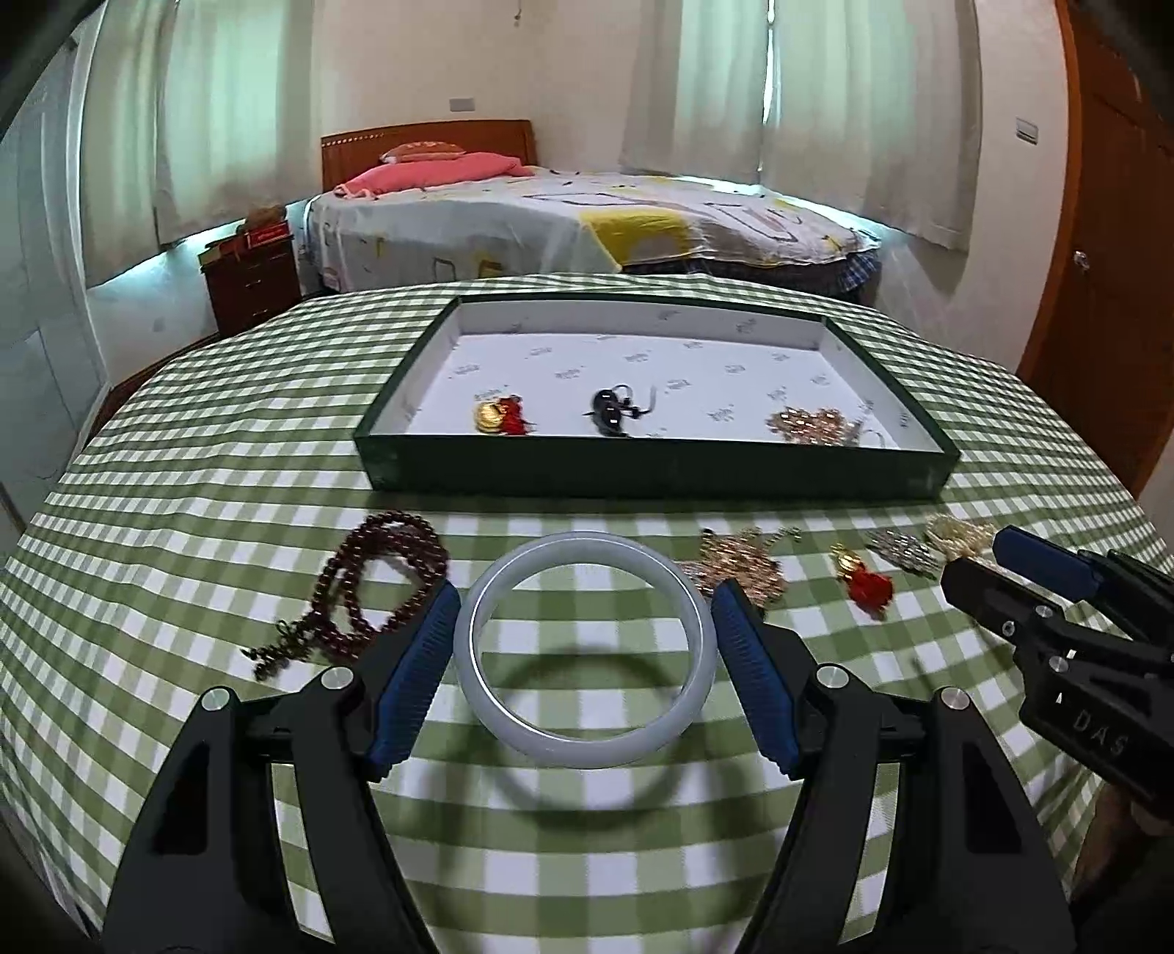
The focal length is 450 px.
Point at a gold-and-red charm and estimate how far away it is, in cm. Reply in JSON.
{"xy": [501, 415], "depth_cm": 25.1}
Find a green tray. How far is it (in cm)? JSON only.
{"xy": [646, 470], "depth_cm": 20.1}
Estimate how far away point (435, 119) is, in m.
1.925
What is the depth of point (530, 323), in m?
0.362
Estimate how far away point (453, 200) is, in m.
0.752
